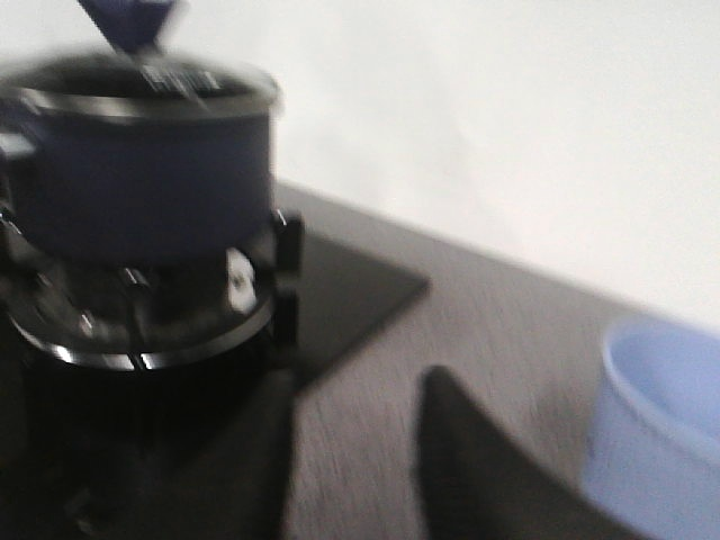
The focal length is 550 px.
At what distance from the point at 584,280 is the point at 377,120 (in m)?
0.26

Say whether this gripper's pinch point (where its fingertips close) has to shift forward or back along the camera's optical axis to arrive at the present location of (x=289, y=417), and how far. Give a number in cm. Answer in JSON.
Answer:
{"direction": "back", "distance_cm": 2.3}

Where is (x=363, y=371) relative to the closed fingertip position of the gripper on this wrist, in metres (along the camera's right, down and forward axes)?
(-0.001, 0.043, 0.245)

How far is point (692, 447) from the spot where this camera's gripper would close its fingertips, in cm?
12.4

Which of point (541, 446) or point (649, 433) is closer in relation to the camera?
point (649, 433)

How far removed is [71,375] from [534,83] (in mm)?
420

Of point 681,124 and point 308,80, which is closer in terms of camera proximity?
point 681,124

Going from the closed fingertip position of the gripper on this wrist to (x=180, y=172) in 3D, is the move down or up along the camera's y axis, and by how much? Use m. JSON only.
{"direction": "up", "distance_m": 0.078}

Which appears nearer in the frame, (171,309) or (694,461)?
(694,461)

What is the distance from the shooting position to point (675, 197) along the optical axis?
17.80 inches

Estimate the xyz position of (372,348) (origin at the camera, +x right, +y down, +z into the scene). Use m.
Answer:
(0.006, 0.064, 0.389)

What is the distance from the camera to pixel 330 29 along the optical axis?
569 millimetres

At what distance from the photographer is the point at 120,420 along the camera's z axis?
0.976ft

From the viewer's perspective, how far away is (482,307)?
0.45 metres

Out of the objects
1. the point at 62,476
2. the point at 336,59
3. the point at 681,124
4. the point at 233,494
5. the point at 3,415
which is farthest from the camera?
the point at 336,59

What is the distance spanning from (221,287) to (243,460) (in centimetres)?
31.5

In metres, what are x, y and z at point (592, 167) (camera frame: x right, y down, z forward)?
(0.197, -0.079, 0.479)

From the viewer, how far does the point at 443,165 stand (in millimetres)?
550

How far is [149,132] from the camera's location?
28.1 centimetres

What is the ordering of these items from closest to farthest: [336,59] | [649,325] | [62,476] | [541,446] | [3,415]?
[649,325] < [62,476] < [3,415] < [541,446] < [336,59]

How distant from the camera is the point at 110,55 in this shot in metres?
0.34

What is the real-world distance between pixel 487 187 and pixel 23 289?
0.39m

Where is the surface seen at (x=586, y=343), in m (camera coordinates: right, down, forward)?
(0.170, 0.065, 0.424)

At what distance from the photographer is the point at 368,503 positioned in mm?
271

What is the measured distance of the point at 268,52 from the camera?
2.021ft

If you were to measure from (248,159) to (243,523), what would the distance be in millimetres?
281

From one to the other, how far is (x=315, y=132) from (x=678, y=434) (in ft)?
1.65
